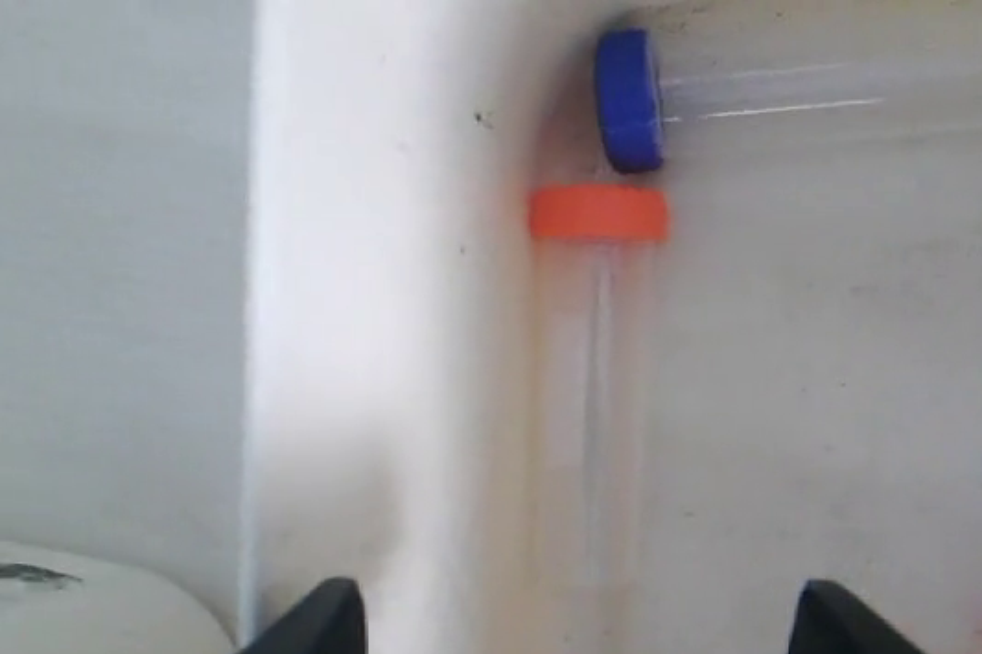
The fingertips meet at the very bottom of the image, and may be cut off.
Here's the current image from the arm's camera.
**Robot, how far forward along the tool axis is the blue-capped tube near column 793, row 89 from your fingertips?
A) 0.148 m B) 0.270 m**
A

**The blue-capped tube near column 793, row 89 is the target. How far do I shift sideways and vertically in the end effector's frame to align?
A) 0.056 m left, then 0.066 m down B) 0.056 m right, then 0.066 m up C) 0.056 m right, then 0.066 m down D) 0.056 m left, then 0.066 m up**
B

